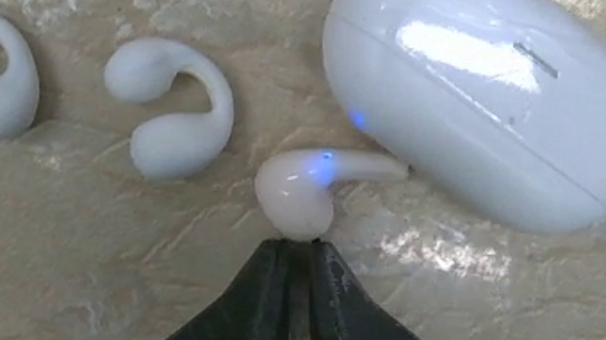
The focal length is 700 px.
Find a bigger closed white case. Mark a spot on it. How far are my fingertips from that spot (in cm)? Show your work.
Where the fingertips would meet: pixel (297, 257), depth ≈ 14.9 cm
Bigger closed white case: pixel (491, 82), depth ≈ 12.1 cm
Ahead = object depth - fingertip depth = 12.1 - 14.9 = -2.8 cm
Right of the fingertips ≈ 3.4 cm
Down from the fingertips ≈ -3.3 cm
Straight-line distance = √(ahead² + right² + down²) = √((-2.8)² + 3.4² + (-3.3)²) = 5.5 cm
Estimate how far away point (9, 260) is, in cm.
15.0
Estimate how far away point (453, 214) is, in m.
0.151
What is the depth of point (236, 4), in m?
0.140
